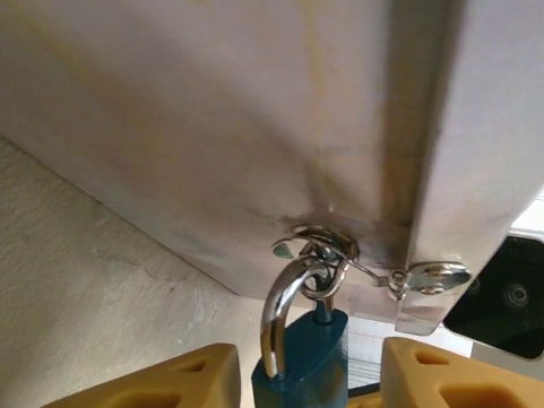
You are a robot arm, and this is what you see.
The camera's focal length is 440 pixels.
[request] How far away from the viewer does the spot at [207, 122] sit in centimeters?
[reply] 5.7
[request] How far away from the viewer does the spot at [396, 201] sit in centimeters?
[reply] 6.6
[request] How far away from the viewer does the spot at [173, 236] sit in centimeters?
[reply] 12.0
